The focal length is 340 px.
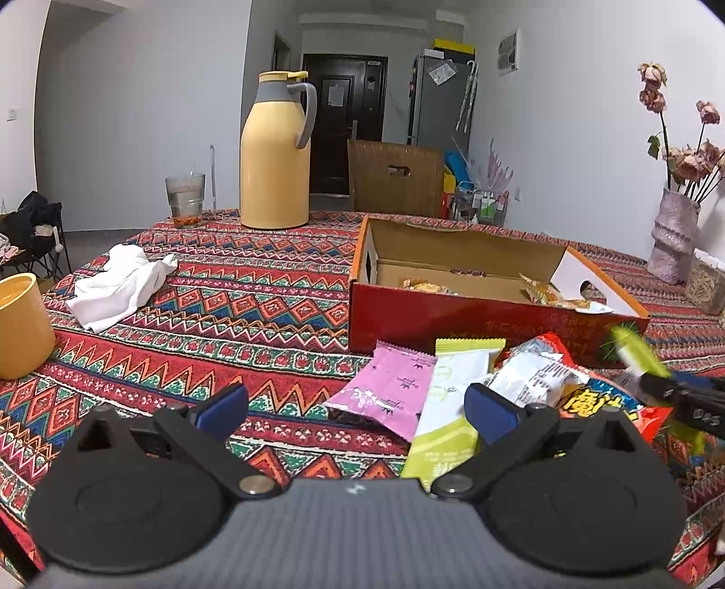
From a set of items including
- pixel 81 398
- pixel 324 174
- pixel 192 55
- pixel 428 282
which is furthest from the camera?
pixel 324 174

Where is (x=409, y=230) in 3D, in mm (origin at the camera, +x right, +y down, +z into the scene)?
(73, -103, 469)

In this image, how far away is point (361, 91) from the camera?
4.093 m

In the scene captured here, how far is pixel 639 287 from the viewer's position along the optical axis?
53.8 centimetres

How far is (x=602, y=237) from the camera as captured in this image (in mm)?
1070

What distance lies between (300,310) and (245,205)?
353 millimetres

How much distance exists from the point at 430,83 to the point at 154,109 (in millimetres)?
2474

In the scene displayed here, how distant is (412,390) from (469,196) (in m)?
2.136

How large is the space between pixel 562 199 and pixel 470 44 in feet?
7.864

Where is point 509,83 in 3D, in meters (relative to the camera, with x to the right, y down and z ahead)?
(1.056, -1.532, 1.824)

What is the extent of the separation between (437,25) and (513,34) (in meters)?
1.652

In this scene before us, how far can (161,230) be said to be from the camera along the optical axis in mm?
605

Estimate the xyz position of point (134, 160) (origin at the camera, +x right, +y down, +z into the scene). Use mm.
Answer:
(-2036, -1306, 2408)

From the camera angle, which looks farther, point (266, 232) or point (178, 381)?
point (266, 232)

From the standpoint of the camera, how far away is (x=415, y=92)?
2.654 metres

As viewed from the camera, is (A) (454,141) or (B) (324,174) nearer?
(A) (454,141)

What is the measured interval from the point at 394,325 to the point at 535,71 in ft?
6.818

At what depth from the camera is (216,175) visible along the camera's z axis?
254.4 centimetres

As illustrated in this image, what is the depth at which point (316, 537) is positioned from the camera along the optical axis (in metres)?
0.045

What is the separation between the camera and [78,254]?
239.8 centimetres

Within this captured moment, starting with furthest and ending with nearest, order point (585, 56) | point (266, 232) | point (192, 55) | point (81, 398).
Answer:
point (192, 55)
point (585, 56)
point (266, 232)
point (81, 398)

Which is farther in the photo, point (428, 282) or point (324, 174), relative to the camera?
point (324, 174)

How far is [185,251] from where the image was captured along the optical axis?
0.496 meters
